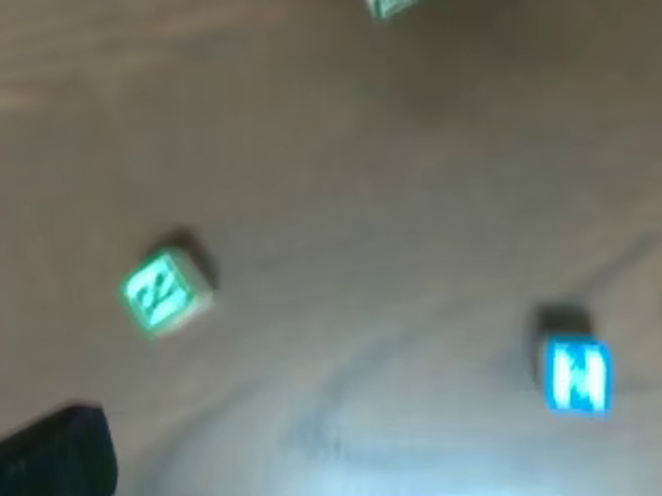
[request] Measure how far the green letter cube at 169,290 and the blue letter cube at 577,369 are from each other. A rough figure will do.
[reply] 20 cm
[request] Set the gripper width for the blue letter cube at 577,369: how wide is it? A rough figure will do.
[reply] 3 cm
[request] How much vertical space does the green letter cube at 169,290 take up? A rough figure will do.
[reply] 3 cm
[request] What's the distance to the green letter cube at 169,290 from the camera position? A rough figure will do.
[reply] 33 cm
